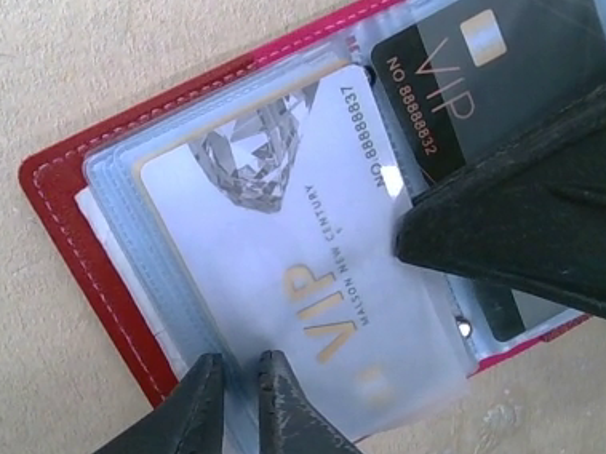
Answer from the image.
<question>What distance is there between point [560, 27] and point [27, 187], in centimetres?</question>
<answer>Looks like 13.0 centimetres.</answer>
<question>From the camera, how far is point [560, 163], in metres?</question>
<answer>About 0.131 metres.</answer>
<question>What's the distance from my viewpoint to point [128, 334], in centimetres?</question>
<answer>Around 14.7 centimetres.</answer>
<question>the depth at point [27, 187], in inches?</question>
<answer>The camera is 5.4 inches from point [27, 187].</answer>
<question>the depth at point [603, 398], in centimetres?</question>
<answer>Looks like 19.1 centimetres.</answer>
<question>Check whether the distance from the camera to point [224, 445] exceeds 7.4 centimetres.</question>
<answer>yes</answer>
